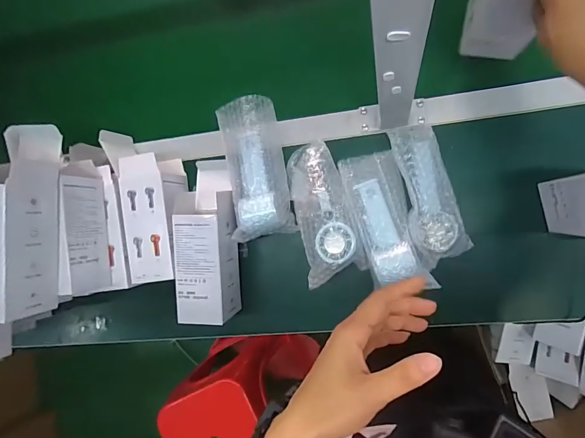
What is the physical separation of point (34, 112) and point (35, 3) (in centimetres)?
18.9

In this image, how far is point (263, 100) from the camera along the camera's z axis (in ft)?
1.76

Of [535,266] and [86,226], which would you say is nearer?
[535,266]

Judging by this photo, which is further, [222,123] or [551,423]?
[551,423]

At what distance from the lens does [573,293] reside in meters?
0.47

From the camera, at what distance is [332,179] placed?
0.52 m

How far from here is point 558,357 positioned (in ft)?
2.10

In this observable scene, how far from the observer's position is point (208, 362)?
4.067ft

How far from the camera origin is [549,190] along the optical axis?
44.9 centimetres

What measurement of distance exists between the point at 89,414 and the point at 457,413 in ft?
5.33

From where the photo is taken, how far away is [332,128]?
0.55 meters

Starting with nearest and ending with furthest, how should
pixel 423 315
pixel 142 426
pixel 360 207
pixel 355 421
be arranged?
pixel 355 421
pixel 423 315
pixel 360 207
pixel 142 426

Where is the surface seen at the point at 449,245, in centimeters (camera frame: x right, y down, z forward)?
(20.6, 3.5, 45.9)

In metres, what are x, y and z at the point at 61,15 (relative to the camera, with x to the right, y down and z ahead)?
(-0.421, -0.375, 0.711)

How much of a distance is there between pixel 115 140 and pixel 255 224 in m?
0.28

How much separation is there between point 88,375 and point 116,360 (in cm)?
10.8

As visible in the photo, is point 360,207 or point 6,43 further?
point 6,43

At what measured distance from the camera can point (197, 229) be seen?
0.54 metres

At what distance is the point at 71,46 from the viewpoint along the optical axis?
2.412 feet

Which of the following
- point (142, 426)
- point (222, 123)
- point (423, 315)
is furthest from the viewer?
point (142, 426)

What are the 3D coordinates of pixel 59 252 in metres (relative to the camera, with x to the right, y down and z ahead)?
(-0.309, 0.044, 0.518)

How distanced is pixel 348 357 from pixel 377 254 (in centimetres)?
23.0

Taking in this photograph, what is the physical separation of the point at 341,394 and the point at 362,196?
0.29 meters
